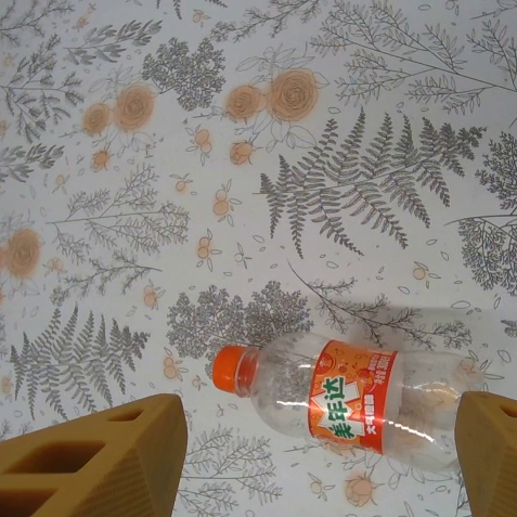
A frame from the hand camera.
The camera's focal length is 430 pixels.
If this camera image were flipped horizontally once, which side of the cap located at (227,362) would the orange-capped bottle located at (386,401) be on: left or right?
left
A vertical partition drawn in the image halfway between the cap located at (227,362) and the orange-capped bottle located at (386,401) splits the picture in two. Which part holds the cap located at (227,362): left or right?
left
